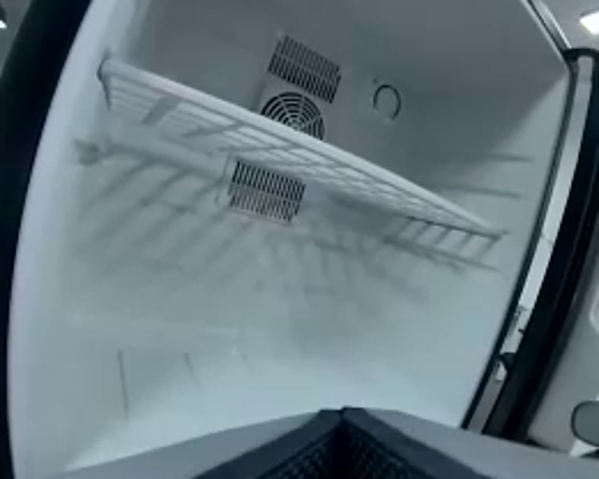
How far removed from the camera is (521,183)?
316 mm

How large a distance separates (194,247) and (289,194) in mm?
123

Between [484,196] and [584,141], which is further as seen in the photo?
[484,196]

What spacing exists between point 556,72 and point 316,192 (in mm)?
307

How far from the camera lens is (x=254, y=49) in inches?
13.52

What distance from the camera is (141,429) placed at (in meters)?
0.217

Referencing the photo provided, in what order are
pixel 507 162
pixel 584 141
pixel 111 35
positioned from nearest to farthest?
pixel 111 35 → pixel 584 141 → pixel 507 162

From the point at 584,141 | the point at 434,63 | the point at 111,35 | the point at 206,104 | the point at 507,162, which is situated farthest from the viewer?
the point at 434,63

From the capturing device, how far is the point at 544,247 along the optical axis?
30.7 cm

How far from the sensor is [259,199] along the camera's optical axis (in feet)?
1.282

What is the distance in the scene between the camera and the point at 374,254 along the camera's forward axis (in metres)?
0.469

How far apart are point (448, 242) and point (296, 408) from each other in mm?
246

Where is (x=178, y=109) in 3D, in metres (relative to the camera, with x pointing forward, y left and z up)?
(0.185, 0.068, 0.072)

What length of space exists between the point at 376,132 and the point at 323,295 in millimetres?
230

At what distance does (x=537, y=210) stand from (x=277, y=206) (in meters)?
0.285

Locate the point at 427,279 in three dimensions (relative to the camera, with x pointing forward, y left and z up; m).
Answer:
(0.394, -0.152, -0.049)

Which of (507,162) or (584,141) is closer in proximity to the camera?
(584,141)

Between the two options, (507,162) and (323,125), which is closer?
(507,162)

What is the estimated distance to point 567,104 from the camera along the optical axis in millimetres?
290

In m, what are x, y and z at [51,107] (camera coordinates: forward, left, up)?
(0.111, 0.091, 0.047)

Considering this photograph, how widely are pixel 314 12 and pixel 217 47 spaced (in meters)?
0.117

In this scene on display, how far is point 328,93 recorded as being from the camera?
1.295 ft

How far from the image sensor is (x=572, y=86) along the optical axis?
0.287 m
